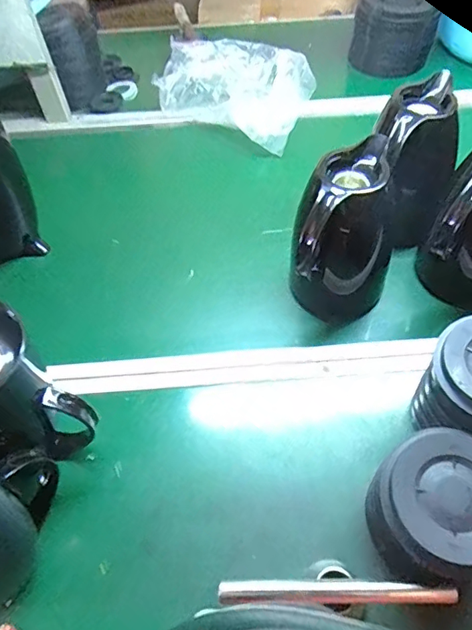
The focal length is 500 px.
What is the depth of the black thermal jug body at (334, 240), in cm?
61.1
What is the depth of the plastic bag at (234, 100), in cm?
92.5
